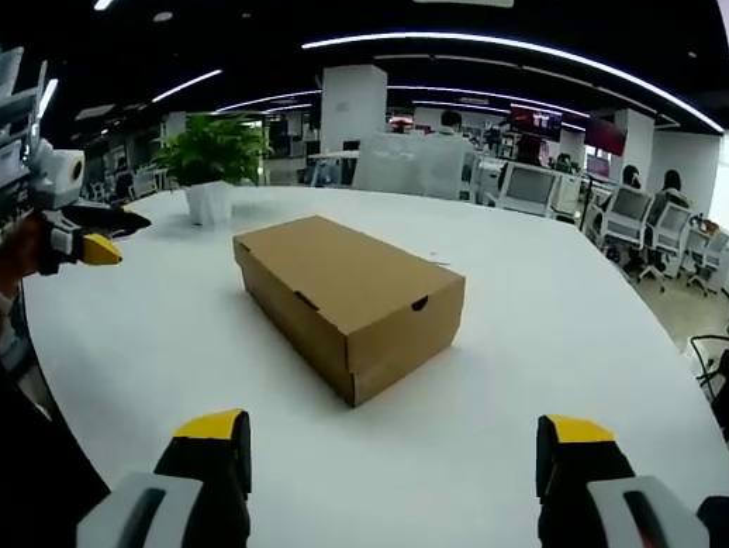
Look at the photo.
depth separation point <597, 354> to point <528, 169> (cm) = 169.4
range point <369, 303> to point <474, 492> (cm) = 18.5
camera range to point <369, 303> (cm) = 25.3
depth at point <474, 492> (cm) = 17.3
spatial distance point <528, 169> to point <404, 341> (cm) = 232.7
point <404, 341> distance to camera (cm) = 26.4
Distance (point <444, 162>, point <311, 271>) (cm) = 99.6
